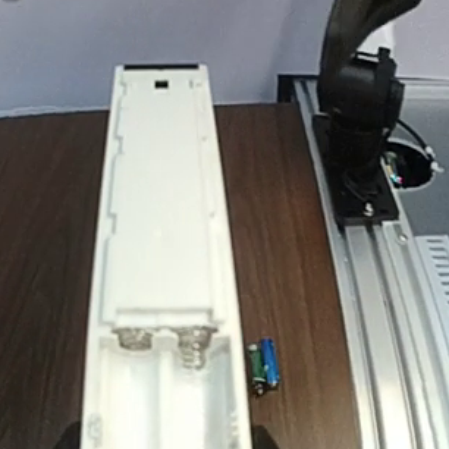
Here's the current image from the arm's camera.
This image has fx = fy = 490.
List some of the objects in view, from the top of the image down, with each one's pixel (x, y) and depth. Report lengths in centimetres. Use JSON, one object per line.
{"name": "blue battery", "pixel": [267, 348], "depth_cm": 37.9}
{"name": "green battery", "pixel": [258, 376], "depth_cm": 36.2}

